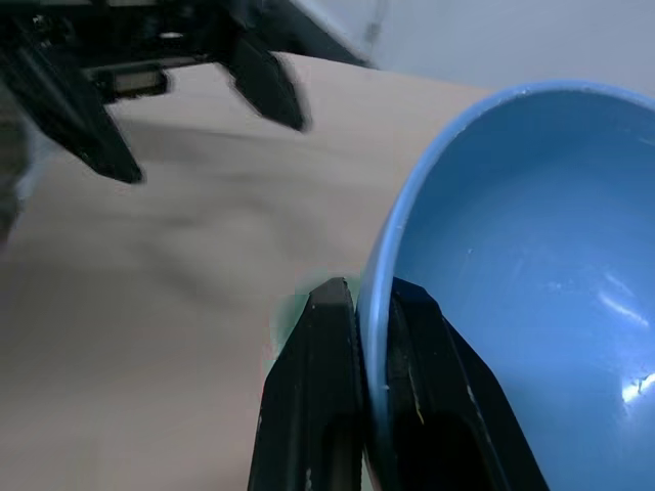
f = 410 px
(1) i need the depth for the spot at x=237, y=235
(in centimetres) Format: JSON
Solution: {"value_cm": 30.1}
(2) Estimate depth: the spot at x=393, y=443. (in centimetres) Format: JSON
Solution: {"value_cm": 6.3}
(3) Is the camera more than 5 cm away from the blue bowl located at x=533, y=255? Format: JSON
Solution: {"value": true}
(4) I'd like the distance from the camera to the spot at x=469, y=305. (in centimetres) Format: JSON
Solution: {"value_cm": 12.3}
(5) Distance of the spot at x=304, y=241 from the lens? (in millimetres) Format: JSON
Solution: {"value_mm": 315}
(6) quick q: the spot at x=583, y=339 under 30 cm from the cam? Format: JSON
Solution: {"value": true}
